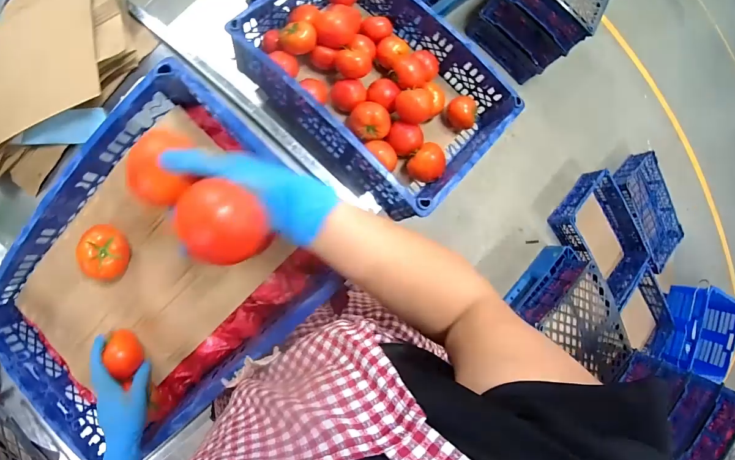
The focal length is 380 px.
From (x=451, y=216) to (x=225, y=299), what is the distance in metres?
1.161

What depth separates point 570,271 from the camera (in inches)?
52.97

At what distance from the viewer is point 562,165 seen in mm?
1565

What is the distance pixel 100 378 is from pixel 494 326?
459mm

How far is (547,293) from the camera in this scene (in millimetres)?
1333

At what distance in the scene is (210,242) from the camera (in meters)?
0.269

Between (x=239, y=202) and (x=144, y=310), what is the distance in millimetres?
301

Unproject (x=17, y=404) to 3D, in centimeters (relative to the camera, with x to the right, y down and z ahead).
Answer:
(-72.6, 36.9, 46.8)

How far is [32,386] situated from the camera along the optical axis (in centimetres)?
34.9

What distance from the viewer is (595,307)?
1.210m

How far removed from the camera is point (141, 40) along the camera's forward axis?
50.5 cm

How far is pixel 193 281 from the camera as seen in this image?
454mm

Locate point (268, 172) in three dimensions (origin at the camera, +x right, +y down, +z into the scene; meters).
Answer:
(-0.081, -0.048, 0.302)

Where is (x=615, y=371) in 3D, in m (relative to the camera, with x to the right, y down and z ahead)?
(1.097, 0.558, 1.271)

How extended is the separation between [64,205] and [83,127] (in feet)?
0.630

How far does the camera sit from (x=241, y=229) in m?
0.272
